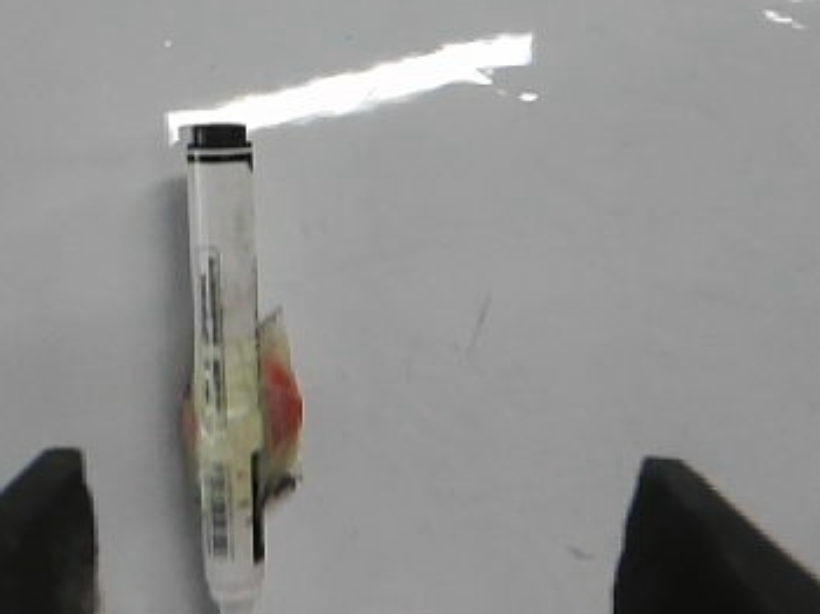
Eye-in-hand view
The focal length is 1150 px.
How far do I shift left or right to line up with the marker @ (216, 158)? About 3.1cm to the left, I think.
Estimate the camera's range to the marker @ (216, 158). Maybe 26.3cm.
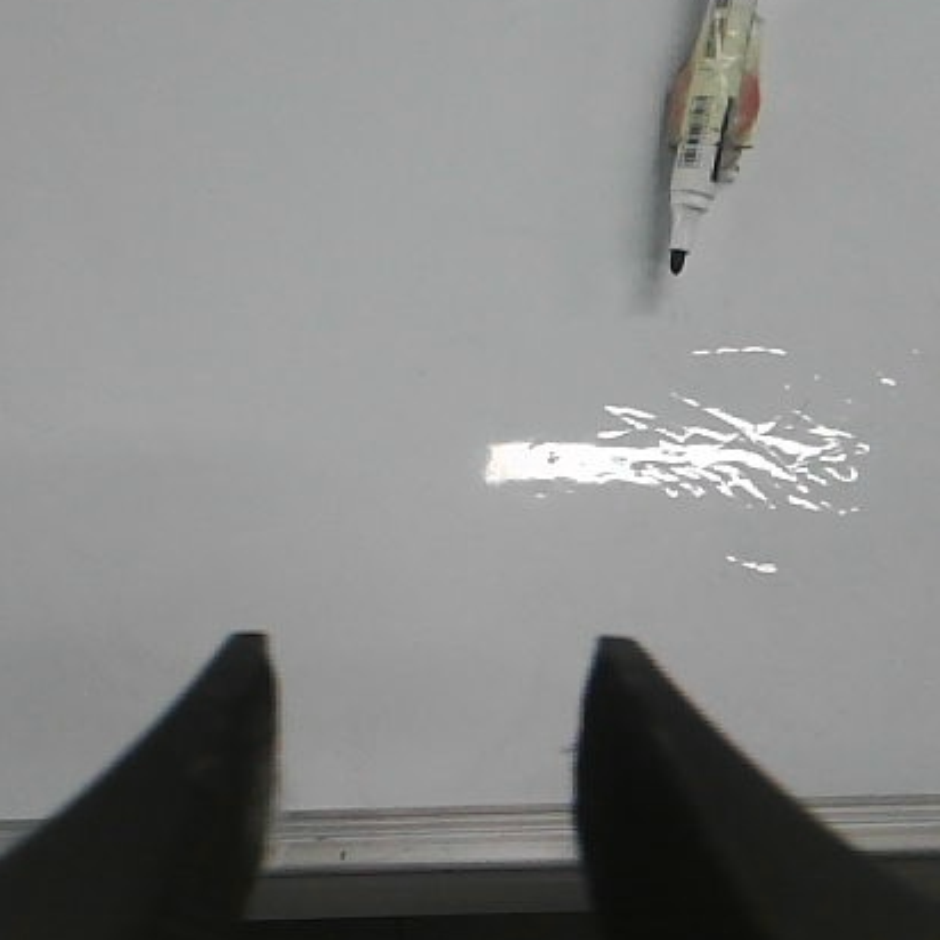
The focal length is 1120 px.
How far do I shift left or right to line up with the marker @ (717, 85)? About 9.5cm to the right, I think.
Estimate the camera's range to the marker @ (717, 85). Maybe 36.1cm.
